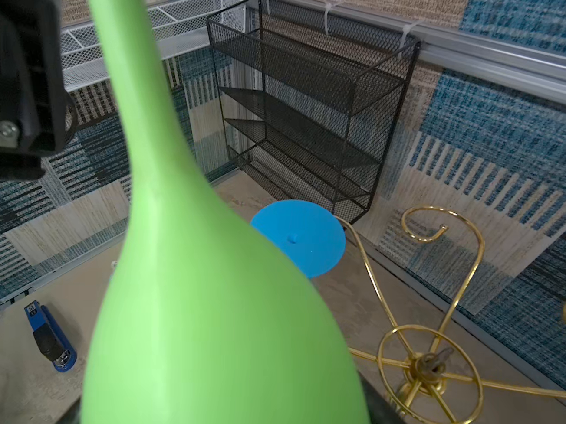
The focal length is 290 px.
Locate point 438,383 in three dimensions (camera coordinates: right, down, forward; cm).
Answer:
(9.3, 9.9, 19.7)

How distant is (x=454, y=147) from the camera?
49.7 cm

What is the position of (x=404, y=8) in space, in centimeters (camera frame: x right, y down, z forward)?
(16.0, -26.0, 45.1)

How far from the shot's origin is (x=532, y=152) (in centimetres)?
43.6

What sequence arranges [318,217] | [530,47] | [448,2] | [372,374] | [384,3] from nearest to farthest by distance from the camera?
[318,217]
[530,47]
[448,2]
[384,3]
[372,374]

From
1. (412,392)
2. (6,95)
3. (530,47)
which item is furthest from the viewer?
(530,47)

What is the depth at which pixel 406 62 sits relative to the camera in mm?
433

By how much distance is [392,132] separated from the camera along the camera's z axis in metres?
0.502

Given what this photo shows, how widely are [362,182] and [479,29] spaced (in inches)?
10.37

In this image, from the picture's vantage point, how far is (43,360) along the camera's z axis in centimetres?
45.7

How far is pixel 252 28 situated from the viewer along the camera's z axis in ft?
1.942

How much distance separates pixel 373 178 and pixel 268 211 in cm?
37.5

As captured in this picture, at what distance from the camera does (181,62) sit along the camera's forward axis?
61.8 centimetres

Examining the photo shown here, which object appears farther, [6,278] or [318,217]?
[6,278]

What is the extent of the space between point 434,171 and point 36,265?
84.5 cm

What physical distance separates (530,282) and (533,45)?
12.29 inches

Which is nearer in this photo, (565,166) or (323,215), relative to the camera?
(323,215)

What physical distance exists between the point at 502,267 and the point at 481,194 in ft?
0.389

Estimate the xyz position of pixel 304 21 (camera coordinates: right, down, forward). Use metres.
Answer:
(0.031, -0.299, 0.520)

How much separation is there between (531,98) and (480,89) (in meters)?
0.053

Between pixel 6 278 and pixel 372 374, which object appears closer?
pixel 372 374

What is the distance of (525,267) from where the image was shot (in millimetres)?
505

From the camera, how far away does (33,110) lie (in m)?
0.094
